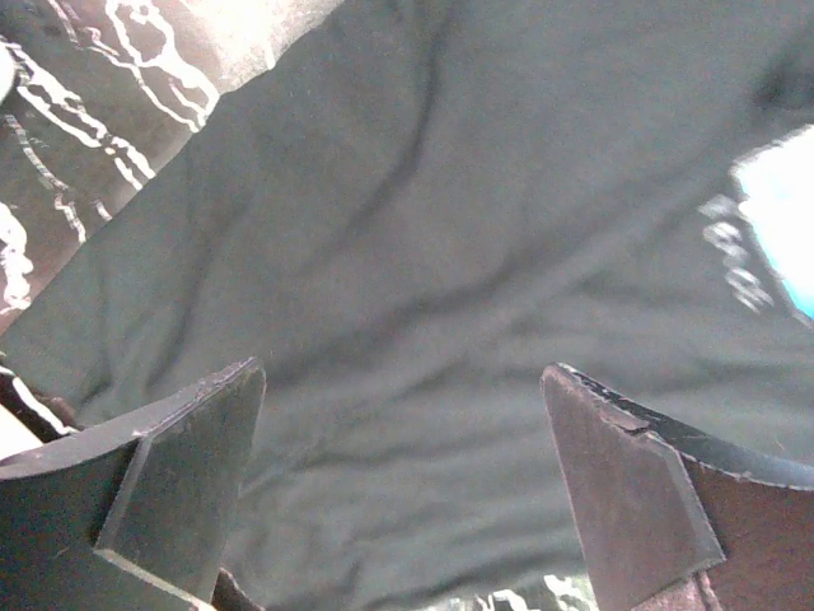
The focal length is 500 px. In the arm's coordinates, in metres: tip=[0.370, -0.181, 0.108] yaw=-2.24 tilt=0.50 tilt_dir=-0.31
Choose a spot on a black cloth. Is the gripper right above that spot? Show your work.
Black cloth: at (455, 197)
Going straight down, the gripper lands at: (443, 272)
Gap right in the picture ≈ 0.005 m
Gap up in the picture ≈ 0.036 m
Picture right, in the arm's axes = (cos(yaw), sin(yaw)) = (cos(-2.24), sin(-2.24)) = (-0.620, -0.784)
Picture up, in the arm's axes = (-sin(yaw), cos(yaw)) = (0.784, -0.620)
Move = gap right × picture right + gap up × picture up = 0.005 × (-0.620, -0.784) + 0.036 × (0.784, -0.620) = (0.025, -0.026) m
New position = tip + move = (0.370, -0.181) + (0.025, -0.026) = (0.395, -0.207) m
Distance to move = √(0.025² + (-0.026)²) = 0.036 m
Lined up (within 0.02 m)? 0.036 ≥ 0.02, so no
